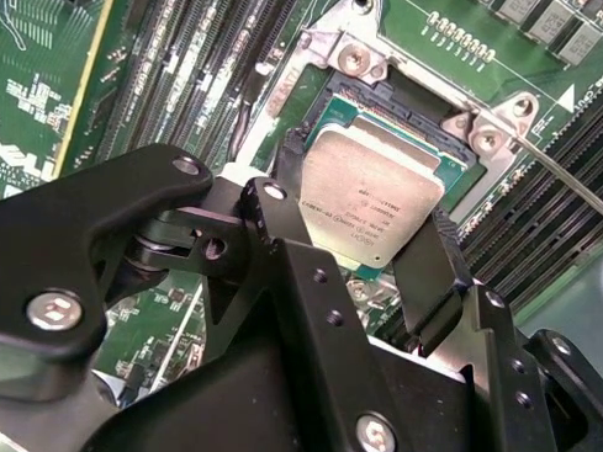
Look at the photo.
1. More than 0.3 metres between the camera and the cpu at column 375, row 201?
No.
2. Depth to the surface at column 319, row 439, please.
0.062 metres.
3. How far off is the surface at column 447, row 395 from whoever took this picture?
0.086 metres.
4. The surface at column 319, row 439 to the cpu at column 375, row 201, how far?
0.090 metres.
